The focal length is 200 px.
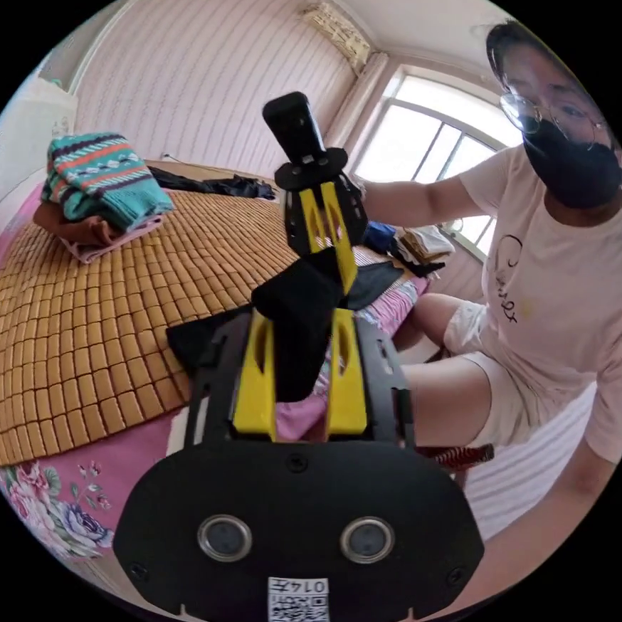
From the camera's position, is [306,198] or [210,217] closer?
[306,198]

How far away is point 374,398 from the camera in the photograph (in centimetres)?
7.0

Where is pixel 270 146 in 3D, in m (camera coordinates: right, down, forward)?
(-0.383, -1.579, 1.498)

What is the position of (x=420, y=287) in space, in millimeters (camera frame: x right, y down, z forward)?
(544, -112, 905)

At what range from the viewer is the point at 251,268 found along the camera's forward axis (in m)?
0.379

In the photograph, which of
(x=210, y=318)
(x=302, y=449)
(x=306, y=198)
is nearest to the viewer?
(x=302, y=449)

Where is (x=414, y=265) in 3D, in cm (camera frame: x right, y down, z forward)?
(57.0, -24.4, 99.8)

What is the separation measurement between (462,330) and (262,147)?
6.762 ft

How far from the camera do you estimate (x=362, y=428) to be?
2.41 inches

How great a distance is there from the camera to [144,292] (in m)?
0.223

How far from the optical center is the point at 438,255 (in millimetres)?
978

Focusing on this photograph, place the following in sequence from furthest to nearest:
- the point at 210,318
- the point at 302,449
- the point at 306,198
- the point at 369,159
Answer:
the point at 369,159 > the point at 210,318 > the point at 306,198 > the point at 302,449

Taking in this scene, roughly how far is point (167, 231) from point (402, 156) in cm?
238.1

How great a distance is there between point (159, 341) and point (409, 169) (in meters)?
2.476

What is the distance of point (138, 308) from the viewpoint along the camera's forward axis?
20.3 centimetres

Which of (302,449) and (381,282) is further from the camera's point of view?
(381,282)

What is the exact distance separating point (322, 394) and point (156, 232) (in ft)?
1.501

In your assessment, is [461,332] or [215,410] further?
[461,332]

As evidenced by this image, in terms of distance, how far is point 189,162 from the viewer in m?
1.098

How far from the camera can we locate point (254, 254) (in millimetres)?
430

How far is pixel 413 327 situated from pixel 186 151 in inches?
73.61

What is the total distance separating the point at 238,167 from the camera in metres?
1.452

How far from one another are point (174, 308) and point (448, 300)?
0.749 metres
